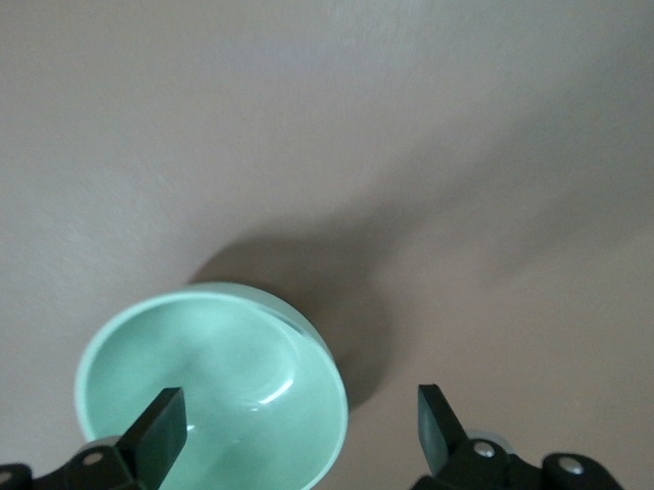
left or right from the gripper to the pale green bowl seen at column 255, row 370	left
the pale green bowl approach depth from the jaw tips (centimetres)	7.0
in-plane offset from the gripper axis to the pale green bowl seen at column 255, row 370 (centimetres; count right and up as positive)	[-3.2, -2.2]
